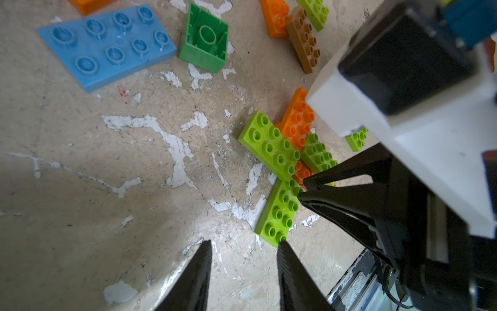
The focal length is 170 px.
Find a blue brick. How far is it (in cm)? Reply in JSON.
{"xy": [107, 46], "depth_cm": 10.5}
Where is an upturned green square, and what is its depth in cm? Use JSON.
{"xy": [204, 40], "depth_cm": 12.8}
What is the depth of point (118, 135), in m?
0.112
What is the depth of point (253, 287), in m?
0.158
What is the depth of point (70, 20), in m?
0.104
